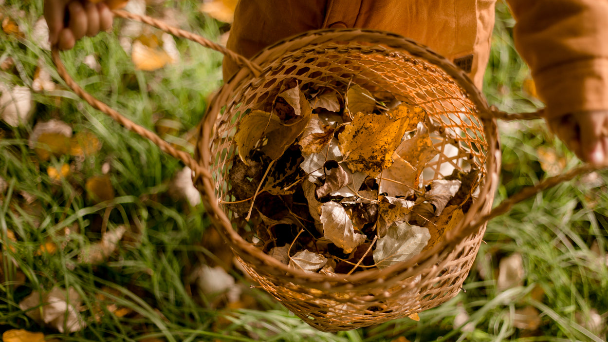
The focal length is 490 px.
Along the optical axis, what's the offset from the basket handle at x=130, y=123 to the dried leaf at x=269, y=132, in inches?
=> by 6.0 inches
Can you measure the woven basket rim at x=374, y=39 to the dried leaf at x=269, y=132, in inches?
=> I get 6.0 inches.
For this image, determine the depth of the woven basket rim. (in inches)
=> The woven basket rim sits about 16.7 inches away.
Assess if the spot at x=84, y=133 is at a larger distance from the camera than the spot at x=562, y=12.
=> Yes.
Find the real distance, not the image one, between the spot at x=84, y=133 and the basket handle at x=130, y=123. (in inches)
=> About 15.4 inches.
